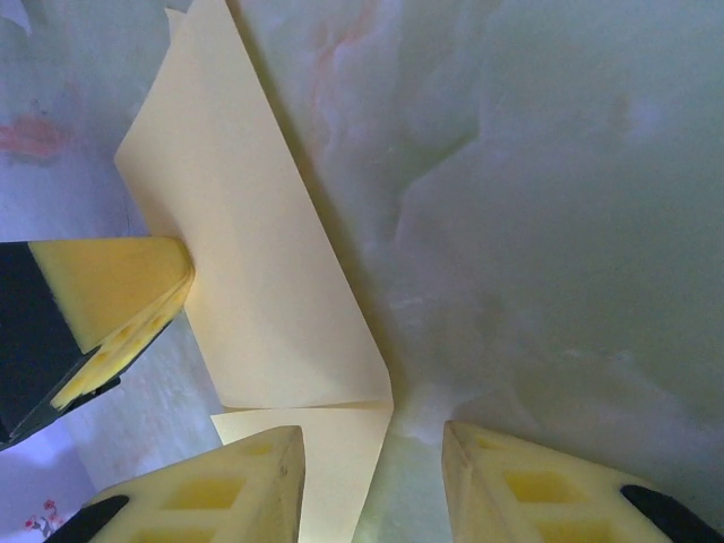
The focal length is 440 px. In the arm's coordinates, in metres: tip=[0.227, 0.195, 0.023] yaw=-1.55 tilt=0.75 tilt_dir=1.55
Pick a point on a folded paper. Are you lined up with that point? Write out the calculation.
Folded paper: at (272, 317)
Spot straight below the gripper: (408, 415)
Offset right in the picture ≈ -0.049 m
Offset up in the picture ≈ 0.009 m
Picture right, in the arm's axes = (cos(yaw), sin(yaw)) = (cos(-1.55), sin(-1.55)) = (0.021, -1.000)
Picture up, in the arm's axes = (-sin(yaw), cos(yaw)) = (1.000, 0.021)
Move = offset right × picture right + offset up × picture up = -0.049 × (0.021, -1.000) + 0.009 × (1.000, 0.021) = (0.008, 0.049) m
New position = tip + move = (0.227, 0.195) + (0.008, 0.049) = (0.235, 0.244) m
Distance to move = √(0.008² + 0.049²) = 0.050 m
Lined up (within 0.02 m)? 0.050 ≥ 0.02, so no
